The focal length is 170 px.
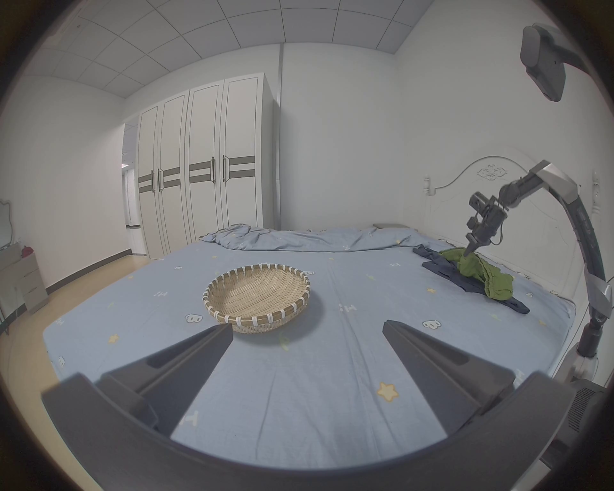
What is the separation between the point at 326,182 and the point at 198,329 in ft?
5.982

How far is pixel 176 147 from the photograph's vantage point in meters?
1.208

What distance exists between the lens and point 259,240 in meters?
1.002

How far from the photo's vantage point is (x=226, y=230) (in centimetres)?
112.2

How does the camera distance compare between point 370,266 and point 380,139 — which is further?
point 380,139

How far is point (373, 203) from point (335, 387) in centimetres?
196.7

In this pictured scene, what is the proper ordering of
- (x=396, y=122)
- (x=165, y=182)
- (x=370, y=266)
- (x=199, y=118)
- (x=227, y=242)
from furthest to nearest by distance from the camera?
(x=396, y=122) → (x=165, y=182) → (x=199, y=118) → (x=227, y=242) → (x=370, y=266)

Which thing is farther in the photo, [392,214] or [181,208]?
[392,214]

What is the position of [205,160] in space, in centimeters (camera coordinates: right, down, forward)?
(-93.4, -77.6, 126.6)

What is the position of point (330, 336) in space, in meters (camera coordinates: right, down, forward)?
(0.051, 0.199, 0.333)

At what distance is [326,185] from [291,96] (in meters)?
1.183

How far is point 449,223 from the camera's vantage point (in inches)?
41.35

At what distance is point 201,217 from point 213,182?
0.363m

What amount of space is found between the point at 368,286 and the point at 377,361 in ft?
0.989

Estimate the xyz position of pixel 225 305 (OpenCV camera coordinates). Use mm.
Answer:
(-222, 163, 404)

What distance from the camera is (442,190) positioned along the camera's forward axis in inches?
43.36

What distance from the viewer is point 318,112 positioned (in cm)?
158.9

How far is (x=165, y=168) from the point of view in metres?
1.260

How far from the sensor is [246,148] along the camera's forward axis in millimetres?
1253

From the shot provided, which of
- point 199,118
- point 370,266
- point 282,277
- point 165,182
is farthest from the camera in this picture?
point 165,182

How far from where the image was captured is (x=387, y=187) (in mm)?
1821

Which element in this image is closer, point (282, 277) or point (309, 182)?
point (282, 277)

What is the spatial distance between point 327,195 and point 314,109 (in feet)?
3.396
